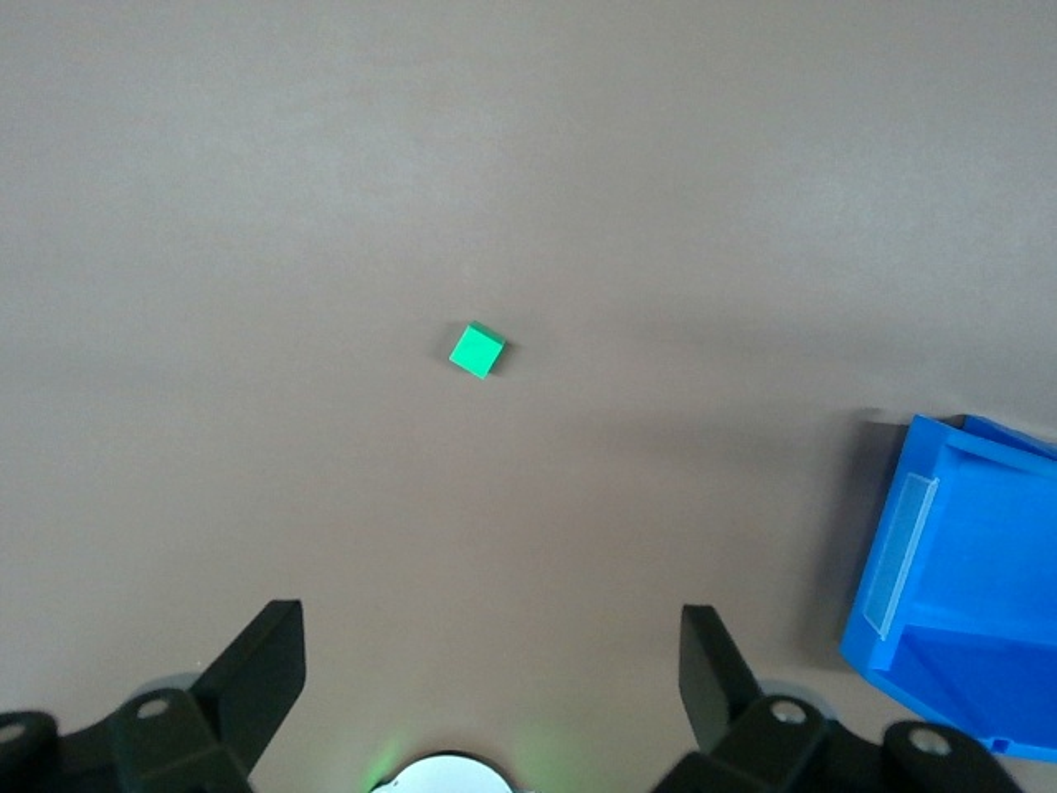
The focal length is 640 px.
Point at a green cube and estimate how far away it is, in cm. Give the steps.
Location: (479, 347)
Opposite edges: (467, 368), (489, 330)
Size in the image = √((489 − 467)² + (368 − 330)²) = 44 px
Physical size ≈ 3.9 cm
Depth = focal length × physical size ÷ size in the image = 640 × 3.9 ÷ 44 = 56.7 cm
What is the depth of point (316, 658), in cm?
67.4
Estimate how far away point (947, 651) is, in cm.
61.2
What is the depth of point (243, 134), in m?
0.55
